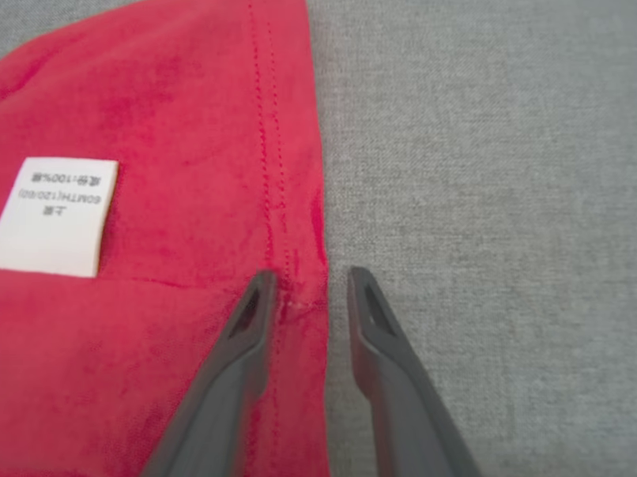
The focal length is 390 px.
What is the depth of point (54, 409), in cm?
8.9
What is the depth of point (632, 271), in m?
0.104
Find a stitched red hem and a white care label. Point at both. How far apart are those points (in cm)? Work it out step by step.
Stitched red hem: at (299, 189), depth: about 10.5 cm
White care label: at (53, 216), depth: about 10.2 cm
Gap in the image plane: about 6.5 cm
Depth gap = 10.5 - 10.2 = 0.3 cm
Straight-line distance = sqrt(gap in the image plane^2 + depth gap^2) = sqrt(6.5^2 + 0.3^2) = 6.5 cm
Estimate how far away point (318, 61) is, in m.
0.130
